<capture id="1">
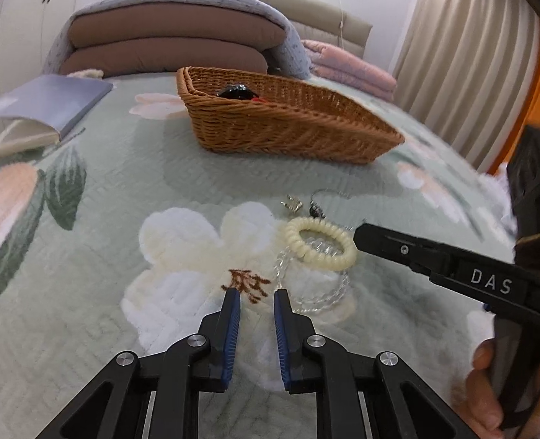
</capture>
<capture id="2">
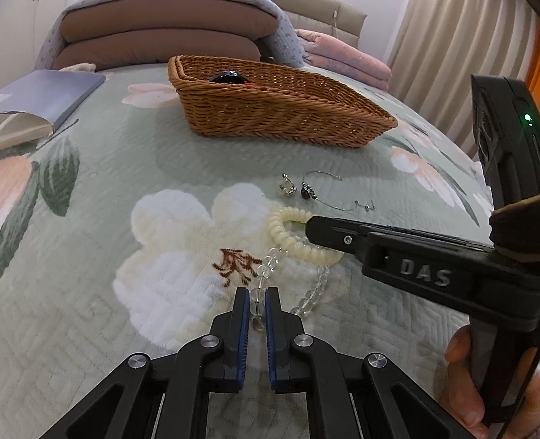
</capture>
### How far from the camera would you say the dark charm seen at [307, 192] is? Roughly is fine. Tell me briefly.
Around 8 in.

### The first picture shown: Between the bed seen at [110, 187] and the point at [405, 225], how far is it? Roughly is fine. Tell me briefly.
Around 11 in, point to point.

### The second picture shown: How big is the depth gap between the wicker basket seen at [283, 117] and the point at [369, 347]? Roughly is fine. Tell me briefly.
Close to 4 in.

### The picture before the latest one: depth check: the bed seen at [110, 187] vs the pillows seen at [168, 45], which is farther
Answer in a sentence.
It's the pillows.

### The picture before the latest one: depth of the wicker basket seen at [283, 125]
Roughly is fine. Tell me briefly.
About 8 in from the camera.

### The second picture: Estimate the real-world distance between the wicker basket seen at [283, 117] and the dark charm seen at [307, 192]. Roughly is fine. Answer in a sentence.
My estimate is 4 in.

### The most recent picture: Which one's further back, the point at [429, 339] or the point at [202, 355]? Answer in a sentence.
That would be the point at [429, 339].

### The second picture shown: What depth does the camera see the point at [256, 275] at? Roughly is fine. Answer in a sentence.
The camera is 5 in from the point at [256, 275].

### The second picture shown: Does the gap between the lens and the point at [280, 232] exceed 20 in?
No.

